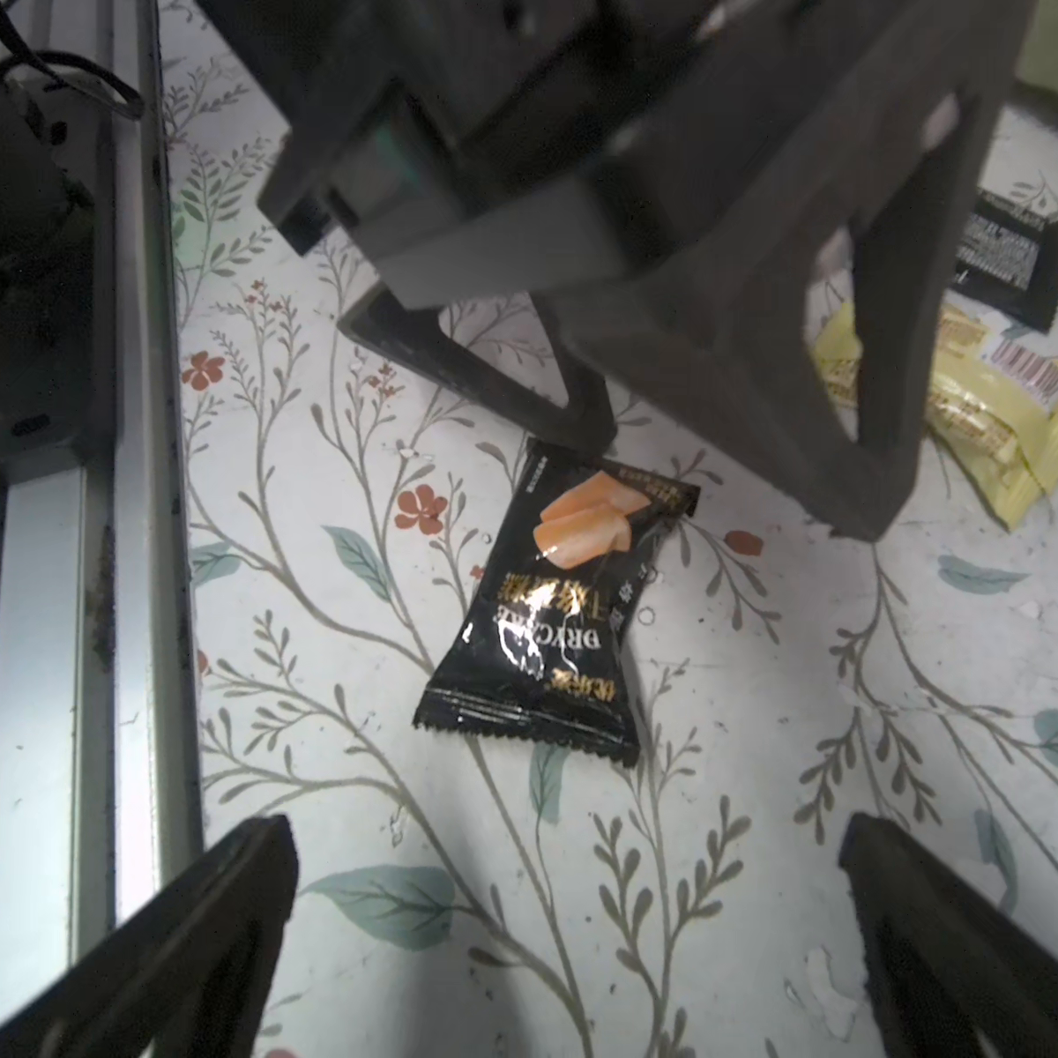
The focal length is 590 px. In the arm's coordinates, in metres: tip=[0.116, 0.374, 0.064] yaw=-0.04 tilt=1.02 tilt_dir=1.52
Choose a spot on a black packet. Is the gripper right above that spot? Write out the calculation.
Black packet: pixel (530, 670)
Going straight down, the gripper lands at: (567, 873)
Gap right in the picture ≈ -0.010 m
Gap up in the picture ≈ 0.040 m
Picture right, in the arm's axes = (cos(yaw), sin(yaw)) = (cos(-0.04), sin(-0.04)) = (0.999, -0.040)
Picture up, in the arm's axes = (-sin(yaw), cos(yaw)) = (0.040, 0.999)
Move = gap right * picture right + gap up * picture up = -0.010 * (0.999, -0.040) + 0.040 * (0.040, 0.999) = (-0.008, 0.040) m
New position = tip + move = (0.116, 0.374) + (-0.008, 0.040) = (0.108, 0.414) m
Distance to move = sqrt((-0.008)^2 + 0.040^2) = 0.041 m
Lined up (within 0.02 m)? 0.041 >= 0.02, so no
